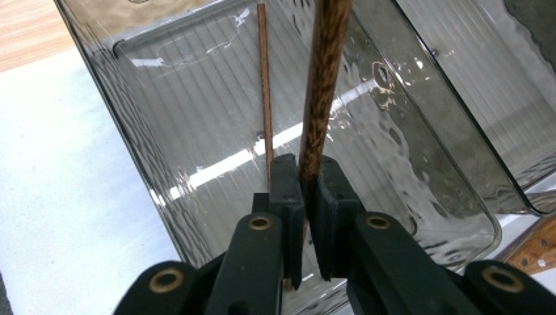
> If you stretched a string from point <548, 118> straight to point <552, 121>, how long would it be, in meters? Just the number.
0.004
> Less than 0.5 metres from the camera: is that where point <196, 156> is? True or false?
true
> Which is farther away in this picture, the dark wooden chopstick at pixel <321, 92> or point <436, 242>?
point <436, 242>
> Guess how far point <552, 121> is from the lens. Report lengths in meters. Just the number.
0.258
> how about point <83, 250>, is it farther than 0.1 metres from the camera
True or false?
true
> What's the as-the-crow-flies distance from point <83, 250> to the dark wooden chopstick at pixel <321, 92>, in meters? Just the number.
0.214
